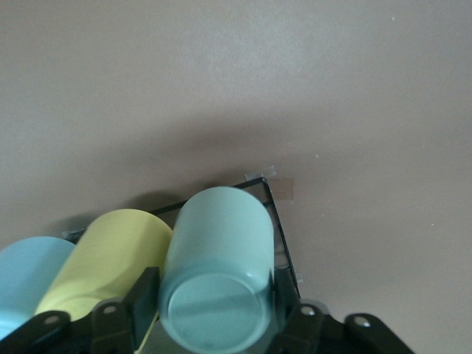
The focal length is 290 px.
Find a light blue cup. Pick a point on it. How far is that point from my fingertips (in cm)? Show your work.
Where the fingertips would meet: at (219, 282), depth ≈ 16.4 cm
Light blue cup: at (215, 293), depth ≈ 13.0 cm
Forward = object depth - fingertip depth = 13.0 - 16.4 = -3.4 cm
Right of the fingertips ≈ 0.1 cm
Down from the fingertips ≈ -0.7 cm
Distance = √(forward² + right² + down²) = √((-3.4)² + 0.1² + (-0.7)²) = 3.5 cm
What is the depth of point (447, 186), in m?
0.29
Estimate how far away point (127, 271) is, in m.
0.16
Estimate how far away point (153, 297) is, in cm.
14.1
